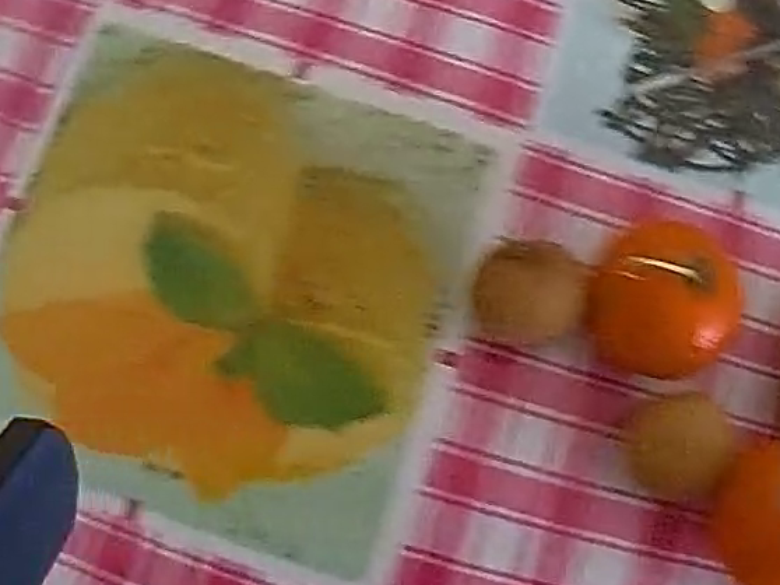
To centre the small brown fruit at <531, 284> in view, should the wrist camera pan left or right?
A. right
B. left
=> A.
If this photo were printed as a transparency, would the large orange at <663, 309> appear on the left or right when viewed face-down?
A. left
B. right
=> A.
